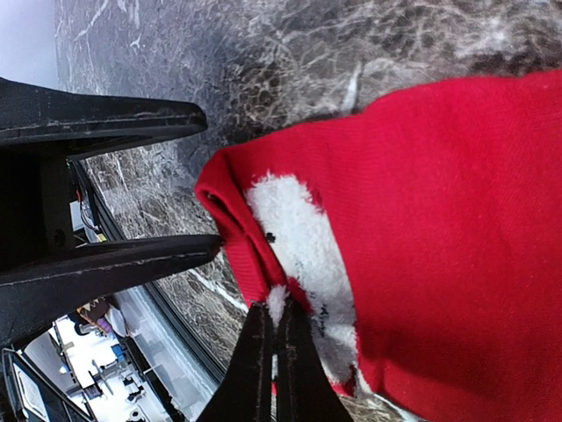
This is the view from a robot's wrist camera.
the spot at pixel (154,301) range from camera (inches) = 10.5
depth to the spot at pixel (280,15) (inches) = 2.4
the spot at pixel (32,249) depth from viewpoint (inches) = 3.7
